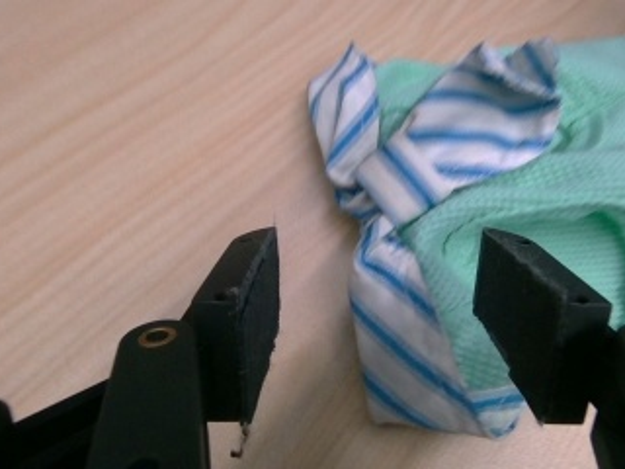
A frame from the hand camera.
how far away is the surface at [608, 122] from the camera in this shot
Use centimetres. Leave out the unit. 16.2
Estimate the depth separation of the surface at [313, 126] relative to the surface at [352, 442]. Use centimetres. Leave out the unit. 5.0
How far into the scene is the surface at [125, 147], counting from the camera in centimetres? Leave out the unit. 17.1
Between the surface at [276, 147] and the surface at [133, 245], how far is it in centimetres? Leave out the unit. 6.4
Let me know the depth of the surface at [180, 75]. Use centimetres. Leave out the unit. 18.7
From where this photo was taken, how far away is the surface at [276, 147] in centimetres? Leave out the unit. 16.9
